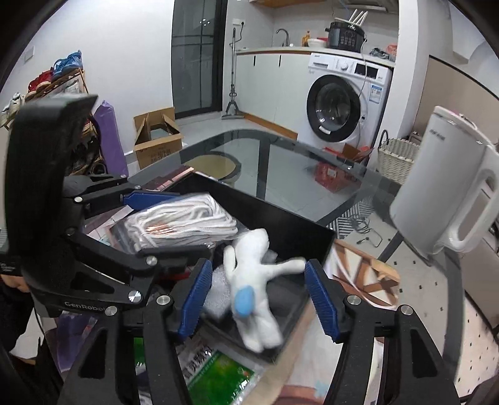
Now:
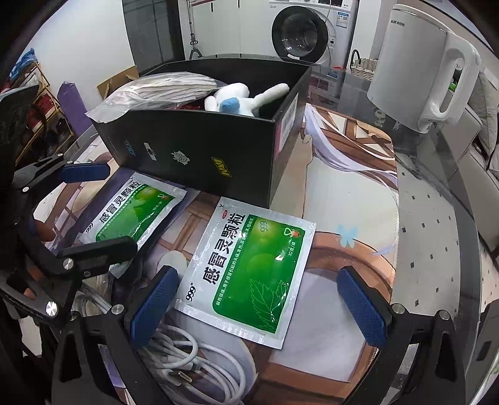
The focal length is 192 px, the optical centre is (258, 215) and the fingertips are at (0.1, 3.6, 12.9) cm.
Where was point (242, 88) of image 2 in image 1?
[262, 242]
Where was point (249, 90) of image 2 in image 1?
[269, 241]
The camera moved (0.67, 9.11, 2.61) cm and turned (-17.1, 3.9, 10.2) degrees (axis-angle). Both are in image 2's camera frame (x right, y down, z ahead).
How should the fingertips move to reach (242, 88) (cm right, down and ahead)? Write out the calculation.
Same point in image 1: (262, 242)
Lens distortion: too large to triangulate
Depth by eye ≈ 14.7 cm
Right of the camera ≈ -1.5 cm
Down from the camera ≈ -11.8 cm
Offset = (right, down, depth) - fingertips = (-1.5, -11.8, 14.7) - (0.1, 3.6, 12.9) = (-1.6, -15.4, 1.8) cm
Would closing now pinch that exact spot? no
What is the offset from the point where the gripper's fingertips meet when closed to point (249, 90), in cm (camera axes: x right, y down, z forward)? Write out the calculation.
Same point in image 1: (269, 241)
Lens distortion: too large to triangulate
Depth by eye ≈ 16.7 cm
Right of the camera ≈ -1.0 cm
Down from the camera ≈ -13.0 cm
Offset = (right, down, depth) - fingertips = (-1.0, -13.0, 16.7) - (0.1, 3.6, 12.9) = (-1.1, -16.6, 3.8) cm
Would closing now pinch that exact spot? no
